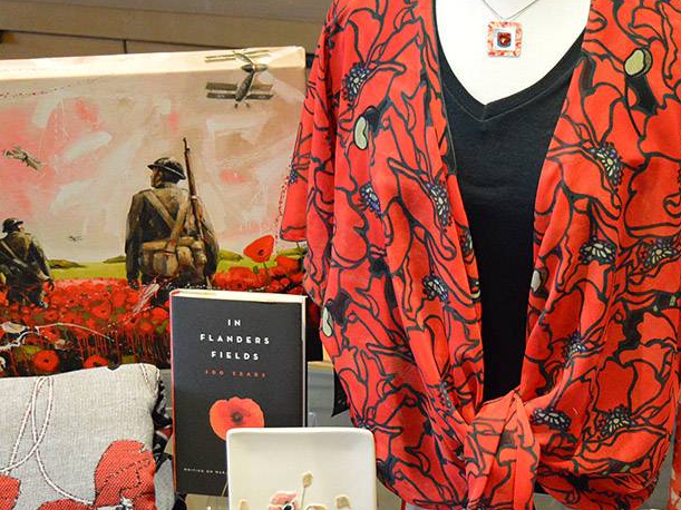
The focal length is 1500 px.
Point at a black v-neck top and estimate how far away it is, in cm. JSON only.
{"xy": [505, 200], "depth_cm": 162.5}
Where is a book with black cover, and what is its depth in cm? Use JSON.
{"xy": [231, 375], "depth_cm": 181.8}
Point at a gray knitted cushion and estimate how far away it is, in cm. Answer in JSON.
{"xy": [48, 461], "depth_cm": 177.9}
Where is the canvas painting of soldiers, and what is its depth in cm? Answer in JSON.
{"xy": [87, 196], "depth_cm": 194.8}
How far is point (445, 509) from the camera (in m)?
1.762
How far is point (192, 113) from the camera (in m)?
1.894
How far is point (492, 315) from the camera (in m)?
1.691
